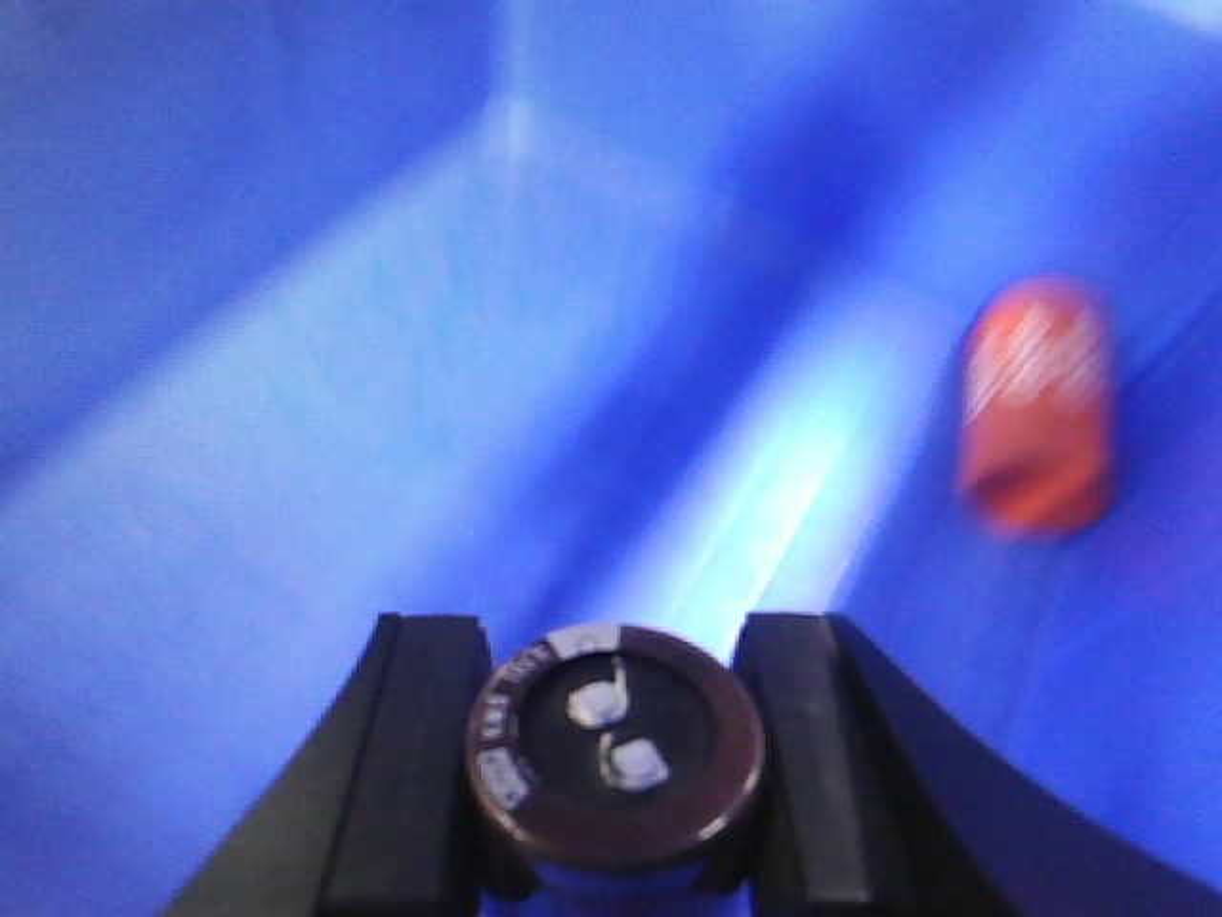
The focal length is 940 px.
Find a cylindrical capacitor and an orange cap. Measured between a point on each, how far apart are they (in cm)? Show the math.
Cylindrical capacitor: pixel (617, 740), depth ≈ 8.8 cm
Orange cap: pixel (1037, 386), depth ≈ 32.9 cm
Gap across the image ≈ 15.4 cm
Depth gap = 32.9 − 8.8 = 24.1 cm
Distance = √(gap across the image² + depth gap²) = √(15.4² + 24.1²) = 28.6 cm
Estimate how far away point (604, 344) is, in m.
0.363
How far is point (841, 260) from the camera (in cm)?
39.2
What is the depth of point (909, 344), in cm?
38.6
